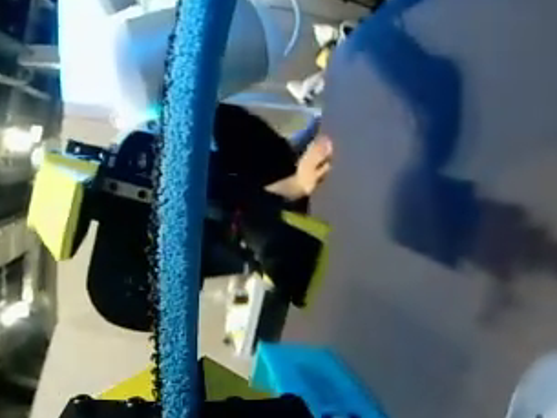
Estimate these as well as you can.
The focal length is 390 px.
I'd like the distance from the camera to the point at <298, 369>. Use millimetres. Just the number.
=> 581
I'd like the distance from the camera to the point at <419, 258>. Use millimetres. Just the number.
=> 489
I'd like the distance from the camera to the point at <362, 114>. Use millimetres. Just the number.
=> 729
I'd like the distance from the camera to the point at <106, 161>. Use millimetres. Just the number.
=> 178
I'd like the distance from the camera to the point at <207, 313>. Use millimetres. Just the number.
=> 2384
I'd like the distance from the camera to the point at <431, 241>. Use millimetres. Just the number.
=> 468
